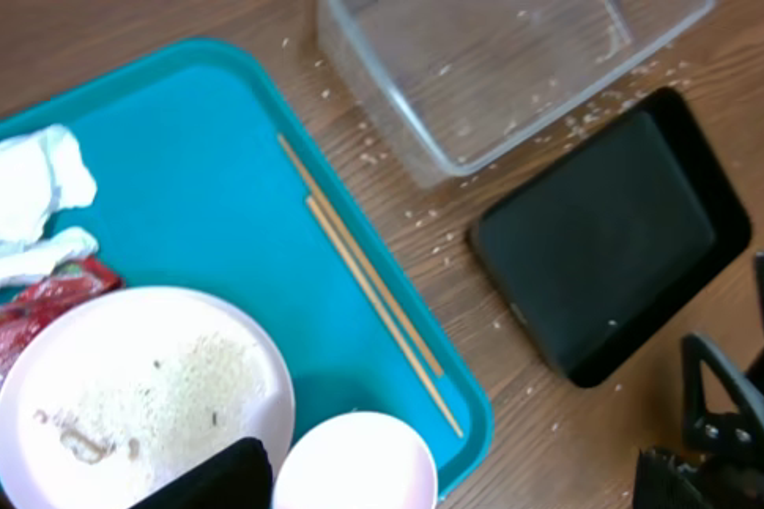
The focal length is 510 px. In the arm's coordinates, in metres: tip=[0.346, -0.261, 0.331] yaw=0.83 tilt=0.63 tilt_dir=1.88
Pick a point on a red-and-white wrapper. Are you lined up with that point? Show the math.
Red-and-white wrapper: at (21, 315)
Spot straight below the gripper: (312, 356)
Offset right in the picture: about -0.188 m
Offset up in the picture: about 0.030 m
Picture right, in the arm's axes = (cos(yaw), sin(yaw)) = (cos(0.83), sin(0.83)) = (0.675, 0.738)
Picture up, in the arm's axes = (-sin(yaw), cos(yaw)) = (-0.738, 0.675)
Move = offset right * picture right + offset up * picture up = -0.188 * (0.675, 0.738) + 0.030 * (-0.738, 0.675) = (-0.149, -0.118) m
New position = tip + move = (0.346, -0.261) + (-0.149, -0.118) = (0.197, -0.379) m
Distance to move = sqrt((-0.149)^2 + (-0.118)^2) = 0.190 m
Lined up (within 0.02 m)? 0.190 >= 0.02, so no
